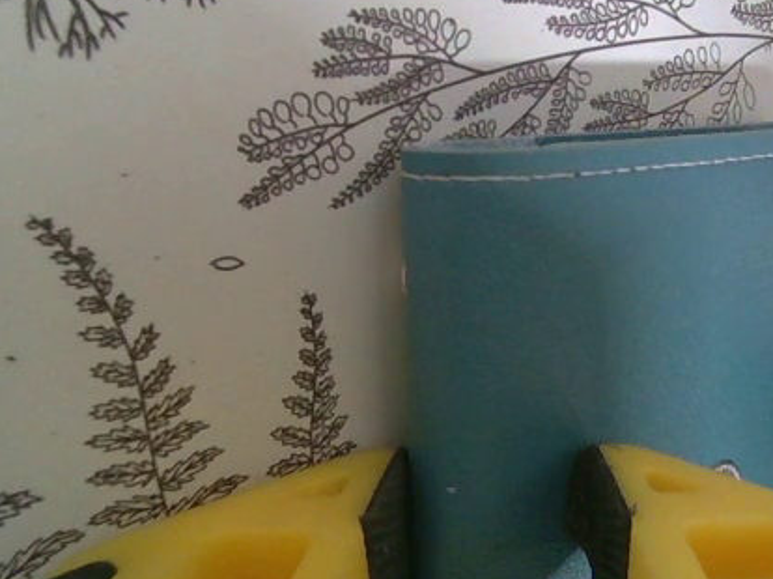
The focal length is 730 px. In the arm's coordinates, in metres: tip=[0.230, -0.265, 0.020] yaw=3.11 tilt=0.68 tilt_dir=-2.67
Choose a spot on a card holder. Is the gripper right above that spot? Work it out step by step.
Card holder: pixel (615, 286)
Spot straight below the gripper: (496, 478)
Error right in the picture ≈ 0.012 m
Error up in the picture ≈ 0.025 m
Picture right, in the arm's axes = (cos(yaw), sin(yaw)) = (cos(3.11), sin(3.11)) = (-1.000, 0.032)
Picture up, in the arm's axes = (-sin(yaw), cos(yaw)) = (-0.032, -1.000)
Move = error right × picture right + error up × picture up = 0.012 × (-1.000, 0.032) + 0.025 × (-0.032, -1.000) = (-0.013, -0.025) m
New position = tip + move = (0.230, -0.265) + (-0.013, -0.025) = (0.217, -0.290) m
Distance to move = √((-0.013)² + (-0.025)²) = 0.028 m
Lined up (within 0.02 m)? 0.028 ≥ 0.02, so no
